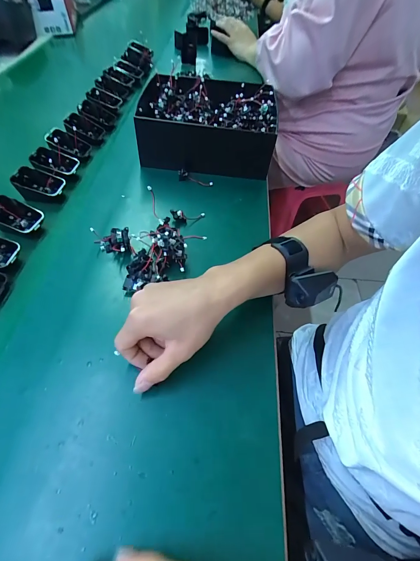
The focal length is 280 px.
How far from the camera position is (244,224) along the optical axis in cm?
46.0

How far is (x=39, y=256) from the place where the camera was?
0.405m

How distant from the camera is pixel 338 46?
63.3 centimetres

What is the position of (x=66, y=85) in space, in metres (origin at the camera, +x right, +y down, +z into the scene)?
(-0.511, -0.695, 1.009)

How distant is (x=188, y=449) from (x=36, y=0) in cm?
145.3

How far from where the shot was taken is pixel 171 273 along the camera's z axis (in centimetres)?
37.7

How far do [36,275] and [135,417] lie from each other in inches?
9.87

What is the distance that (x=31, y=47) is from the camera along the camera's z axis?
971 mm

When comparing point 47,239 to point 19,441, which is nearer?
point 19,441

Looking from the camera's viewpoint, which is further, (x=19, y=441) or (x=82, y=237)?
(x=82, y=237)

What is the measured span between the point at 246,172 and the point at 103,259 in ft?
0.958

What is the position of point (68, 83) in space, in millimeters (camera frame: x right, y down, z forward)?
(-510, -706, 1015)

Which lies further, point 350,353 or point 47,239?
point 47,239

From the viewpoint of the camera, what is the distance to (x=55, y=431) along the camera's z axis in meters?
0.266

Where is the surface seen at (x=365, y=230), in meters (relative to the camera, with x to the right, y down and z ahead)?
(0.172, -0.056, 0.312)

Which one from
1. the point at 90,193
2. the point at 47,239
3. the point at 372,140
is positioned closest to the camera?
the point at 47,239

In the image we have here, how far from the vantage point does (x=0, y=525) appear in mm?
227

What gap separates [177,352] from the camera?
10.64 inches

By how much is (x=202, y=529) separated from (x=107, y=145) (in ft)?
1.968

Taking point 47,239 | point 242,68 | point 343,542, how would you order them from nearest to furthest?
1. point 343,542
2. point 47,239
3. point 242,68

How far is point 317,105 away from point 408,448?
80.6cm

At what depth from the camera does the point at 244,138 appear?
0.459 metres

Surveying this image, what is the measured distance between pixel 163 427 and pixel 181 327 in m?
0.104
